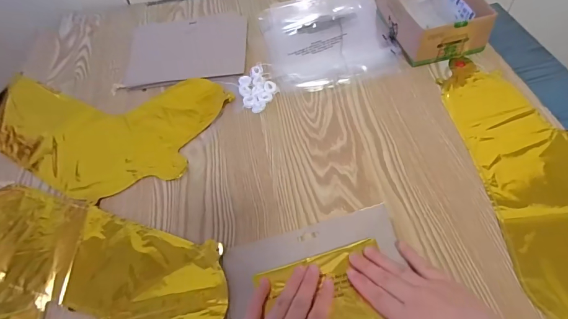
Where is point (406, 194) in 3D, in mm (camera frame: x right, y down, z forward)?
(150, 43, 419)

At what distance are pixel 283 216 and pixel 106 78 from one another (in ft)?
1.359

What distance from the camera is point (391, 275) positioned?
350 mm

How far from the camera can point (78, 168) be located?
51.1 centimetres

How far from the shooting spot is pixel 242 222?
0.429 m

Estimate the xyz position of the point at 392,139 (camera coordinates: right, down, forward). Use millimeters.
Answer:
(150, -29, 470)

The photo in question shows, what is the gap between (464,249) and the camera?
375 mm

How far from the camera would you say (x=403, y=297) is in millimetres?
332

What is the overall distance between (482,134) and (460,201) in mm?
111

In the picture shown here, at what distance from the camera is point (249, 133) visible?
1.663 feet

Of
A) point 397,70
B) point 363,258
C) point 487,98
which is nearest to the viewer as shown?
point 363,258

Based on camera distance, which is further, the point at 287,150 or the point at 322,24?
the point at 322,24

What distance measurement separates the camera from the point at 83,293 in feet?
1.311

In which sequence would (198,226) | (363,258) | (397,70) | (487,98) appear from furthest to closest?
(397,70), (487,98), (198,226), (363,258)

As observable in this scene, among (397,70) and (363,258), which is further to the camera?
(397,70)

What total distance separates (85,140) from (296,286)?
38.8 cm

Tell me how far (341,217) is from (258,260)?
0.107m

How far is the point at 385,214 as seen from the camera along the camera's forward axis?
0.408 m

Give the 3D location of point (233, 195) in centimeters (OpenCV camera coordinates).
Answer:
(-6.3, 4.5, 45.3)

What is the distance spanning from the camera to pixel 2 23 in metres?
1.050

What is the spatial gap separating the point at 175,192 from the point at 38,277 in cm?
16.7

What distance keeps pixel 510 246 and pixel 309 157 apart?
0.254m

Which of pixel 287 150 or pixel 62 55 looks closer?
pixel 287 150
